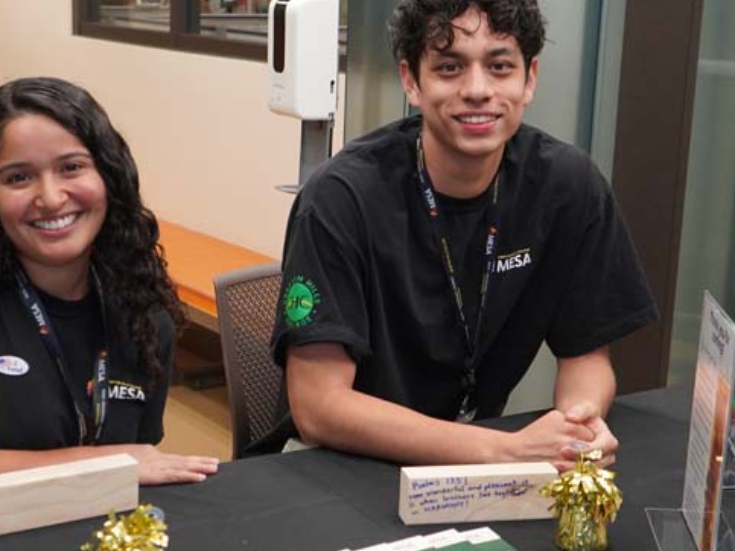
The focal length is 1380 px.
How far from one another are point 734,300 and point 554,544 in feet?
7.80

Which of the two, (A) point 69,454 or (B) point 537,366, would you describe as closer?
(A) point 69,454

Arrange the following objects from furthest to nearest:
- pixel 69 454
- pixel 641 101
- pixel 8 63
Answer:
pixel 8 63
pixel 641 101
pixel 69 454

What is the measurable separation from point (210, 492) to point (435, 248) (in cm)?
66

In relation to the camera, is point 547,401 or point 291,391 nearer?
point 291,391

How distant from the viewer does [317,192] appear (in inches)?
90.5

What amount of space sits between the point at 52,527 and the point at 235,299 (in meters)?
0.91

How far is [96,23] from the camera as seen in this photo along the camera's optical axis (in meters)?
6.82

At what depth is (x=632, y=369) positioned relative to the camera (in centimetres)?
355

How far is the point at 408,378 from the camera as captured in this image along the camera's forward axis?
239 cm

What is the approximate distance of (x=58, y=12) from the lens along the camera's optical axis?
23.3 ft

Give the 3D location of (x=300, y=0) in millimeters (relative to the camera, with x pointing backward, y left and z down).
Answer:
(-3950, 191, -766)

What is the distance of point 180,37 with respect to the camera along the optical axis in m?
6.05

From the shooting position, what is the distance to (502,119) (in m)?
2.26

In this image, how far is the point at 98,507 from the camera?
1742 millimetres

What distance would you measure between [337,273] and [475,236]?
27 cm

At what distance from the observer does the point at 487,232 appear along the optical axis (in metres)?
2.35

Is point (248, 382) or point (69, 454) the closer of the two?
point (69, 454)

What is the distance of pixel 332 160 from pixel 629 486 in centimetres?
75

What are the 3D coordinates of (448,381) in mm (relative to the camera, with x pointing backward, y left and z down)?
(-2410, -140, 185)

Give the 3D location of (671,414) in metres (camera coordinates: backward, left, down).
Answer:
(-2.38, -0.52, 0.24)

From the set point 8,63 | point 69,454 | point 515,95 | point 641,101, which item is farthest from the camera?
point 8,63

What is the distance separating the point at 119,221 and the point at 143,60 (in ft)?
14.4
